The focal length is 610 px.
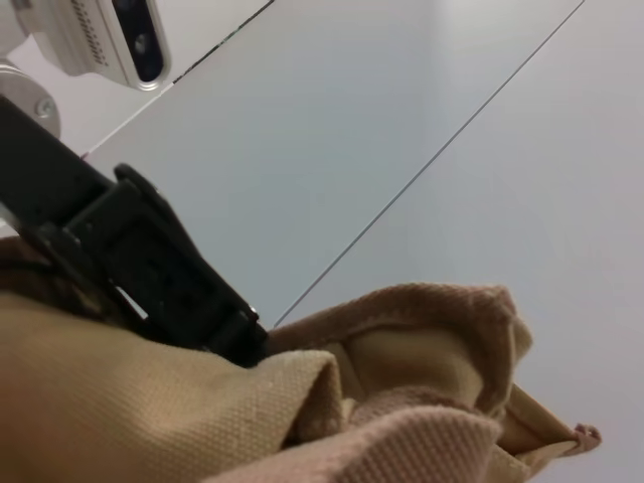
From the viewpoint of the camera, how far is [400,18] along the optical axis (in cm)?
90.4

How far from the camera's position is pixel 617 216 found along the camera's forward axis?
25.23 inches

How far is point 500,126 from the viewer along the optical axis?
2.446ft

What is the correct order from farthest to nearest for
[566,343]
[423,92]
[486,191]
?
1. [423,92]
2. [486,191]
3. [566,343]

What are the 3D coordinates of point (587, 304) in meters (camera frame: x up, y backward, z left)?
(-0.060, -0.596, -0.250)

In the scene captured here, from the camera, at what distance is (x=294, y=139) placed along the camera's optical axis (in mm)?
818

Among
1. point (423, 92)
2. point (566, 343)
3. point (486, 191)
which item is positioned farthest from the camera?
point (423, 92)

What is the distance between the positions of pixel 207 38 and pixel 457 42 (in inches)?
15.82

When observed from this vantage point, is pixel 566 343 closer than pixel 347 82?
Yes

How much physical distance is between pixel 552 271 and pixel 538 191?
103 millimetres

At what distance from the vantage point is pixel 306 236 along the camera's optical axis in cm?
72.0

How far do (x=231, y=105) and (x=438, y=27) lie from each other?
1.035ft

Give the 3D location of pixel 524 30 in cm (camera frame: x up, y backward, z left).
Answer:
(28.7, -83.0, -26.4)

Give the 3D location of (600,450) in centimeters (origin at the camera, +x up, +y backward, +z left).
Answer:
(-17.7, -52.4, -23.1)

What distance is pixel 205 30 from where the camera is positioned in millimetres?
978

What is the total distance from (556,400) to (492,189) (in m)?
0.249

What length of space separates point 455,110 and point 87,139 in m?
0.545

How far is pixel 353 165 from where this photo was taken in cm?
76.4

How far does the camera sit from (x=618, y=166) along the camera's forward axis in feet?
2.216

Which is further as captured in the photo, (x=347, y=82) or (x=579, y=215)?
(x=347, y=82)

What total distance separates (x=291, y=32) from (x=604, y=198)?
537 mm

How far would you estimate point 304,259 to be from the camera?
0.703 m

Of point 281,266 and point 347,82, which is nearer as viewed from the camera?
point 281,266
